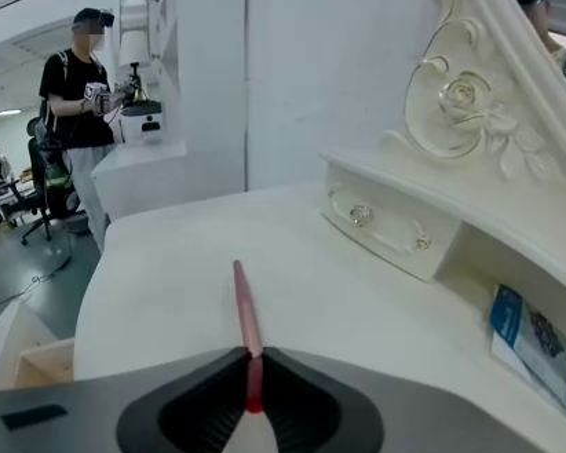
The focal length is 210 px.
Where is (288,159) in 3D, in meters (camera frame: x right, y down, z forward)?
(0.019, -0.204, 0.623)

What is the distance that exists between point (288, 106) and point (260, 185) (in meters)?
0.338

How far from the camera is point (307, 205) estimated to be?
33.5cm

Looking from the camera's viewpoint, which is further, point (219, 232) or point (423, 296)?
point (219, 232)

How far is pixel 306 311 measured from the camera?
6.22 inches

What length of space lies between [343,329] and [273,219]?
0.576 ft

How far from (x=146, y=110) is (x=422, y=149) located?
6.597 ft

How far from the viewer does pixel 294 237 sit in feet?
0.824

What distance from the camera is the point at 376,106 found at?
344 mm

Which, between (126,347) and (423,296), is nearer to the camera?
(126,347)

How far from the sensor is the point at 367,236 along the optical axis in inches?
9.05

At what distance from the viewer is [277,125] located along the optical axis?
24.77 inches

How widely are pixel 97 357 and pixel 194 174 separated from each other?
79.0 centimetres

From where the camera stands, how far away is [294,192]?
38.7 centimetres

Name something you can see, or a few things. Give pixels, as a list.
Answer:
- flat blue-labelled packet (533,335)
- slim red-pink makeup pencil (247,307)

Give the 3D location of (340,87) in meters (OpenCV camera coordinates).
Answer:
(0.126, -0.290, 0.397)

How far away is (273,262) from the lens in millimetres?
207

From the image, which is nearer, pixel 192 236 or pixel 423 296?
pixel 423 296
